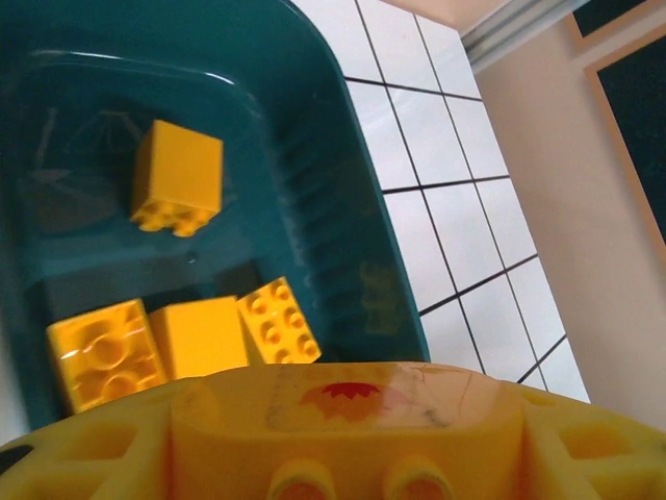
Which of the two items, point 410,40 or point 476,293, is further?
point 410,40

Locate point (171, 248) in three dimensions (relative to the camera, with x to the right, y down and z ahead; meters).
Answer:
(-0.079, -0.002, 0.203)

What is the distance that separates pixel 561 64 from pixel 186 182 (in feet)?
1.644

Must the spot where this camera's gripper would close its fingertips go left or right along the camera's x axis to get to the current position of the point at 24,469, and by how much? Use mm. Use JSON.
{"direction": "left", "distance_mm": 43}

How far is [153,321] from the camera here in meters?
0.171

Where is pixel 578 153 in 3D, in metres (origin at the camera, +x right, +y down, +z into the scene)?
(0.299, -0.119, 0.493)

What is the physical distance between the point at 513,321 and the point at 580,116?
10.60 inches

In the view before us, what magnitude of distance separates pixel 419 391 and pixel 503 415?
0.046 feet

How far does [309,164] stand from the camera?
245 mm

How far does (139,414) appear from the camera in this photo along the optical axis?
73 mm

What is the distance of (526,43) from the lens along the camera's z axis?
20.18 inches

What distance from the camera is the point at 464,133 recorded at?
0.452 metres

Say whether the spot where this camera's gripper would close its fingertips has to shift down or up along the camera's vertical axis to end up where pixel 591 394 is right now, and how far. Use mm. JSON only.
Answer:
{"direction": "down", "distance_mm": 144}

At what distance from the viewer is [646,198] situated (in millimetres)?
454

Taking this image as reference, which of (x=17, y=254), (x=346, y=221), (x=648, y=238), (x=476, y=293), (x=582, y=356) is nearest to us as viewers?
(x=17, y=254)

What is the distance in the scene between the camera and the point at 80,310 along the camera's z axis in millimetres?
170

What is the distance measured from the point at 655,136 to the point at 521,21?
20.4 cm

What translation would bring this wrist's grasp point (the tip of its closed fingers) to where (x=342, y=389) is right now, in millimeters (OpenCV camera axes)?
(1, -10, -21)

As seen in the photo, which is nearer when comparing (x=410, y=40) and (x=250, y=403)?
(x=250, y=403)

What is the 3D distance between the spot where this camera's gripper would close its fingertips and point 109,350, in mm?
108

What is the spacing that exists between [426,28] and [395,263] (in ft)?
1.183

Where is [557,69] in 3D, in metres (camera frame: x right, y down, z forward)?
(0.275, -0.223, 0.496)

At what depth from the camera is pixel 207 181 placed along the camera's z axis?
19.1 cm

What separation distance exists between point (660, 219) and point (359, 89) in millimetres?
368

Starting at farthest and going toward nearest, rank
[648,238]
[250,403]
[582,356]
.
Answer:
[582,356], [648,238], [250,403]

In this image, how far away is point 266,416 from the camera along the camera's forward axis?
61 mm
